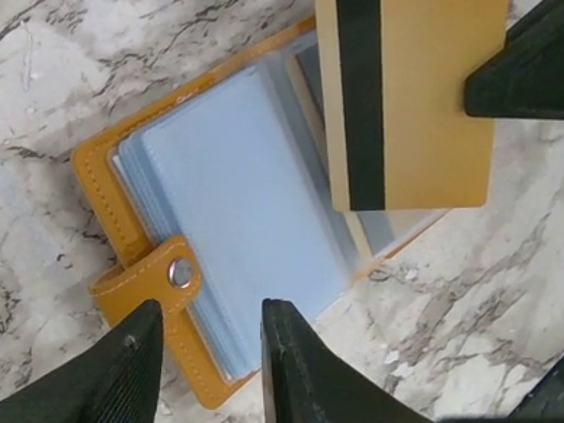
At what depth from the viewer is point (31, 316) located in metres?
0.195

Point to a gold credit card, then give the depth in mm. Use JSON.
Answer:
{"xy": [426, 82], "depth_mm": 198}

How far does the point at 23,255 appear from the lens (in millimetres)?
192

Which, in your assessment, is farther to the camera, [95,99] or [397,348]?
[397,348]

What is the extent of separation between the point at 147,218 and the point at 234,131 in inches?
1.63

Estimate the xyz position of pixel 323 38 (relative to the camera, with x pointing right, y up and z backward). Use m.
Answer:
(0.012, 0.053, -0.195)

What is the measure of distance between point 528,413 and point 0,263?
28.6cm

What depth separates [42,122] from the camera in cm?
19.1

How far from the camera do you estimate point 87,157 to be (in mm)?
183

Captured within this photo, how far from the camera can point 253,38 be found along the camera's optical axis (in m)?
0.228

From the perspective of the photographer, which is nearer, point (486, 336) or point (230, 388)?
point (230, 388)

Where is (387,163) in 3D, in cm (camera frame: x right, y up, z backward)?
(3.4, 1.6, -21.1)

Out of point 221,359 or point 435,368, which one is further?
point 435,368

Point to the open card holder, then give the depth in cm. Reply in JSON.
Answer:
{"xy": [99, 183], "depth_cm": 18.6}

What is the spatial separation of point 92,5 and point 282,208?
0.301 ft

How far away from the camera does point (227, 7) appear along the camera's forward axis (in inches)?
8.70

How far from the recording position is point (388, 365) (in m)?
0.284

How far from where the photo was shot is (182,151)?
0.634 ft

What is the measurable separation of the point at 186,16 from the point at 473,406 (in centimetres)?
23.3
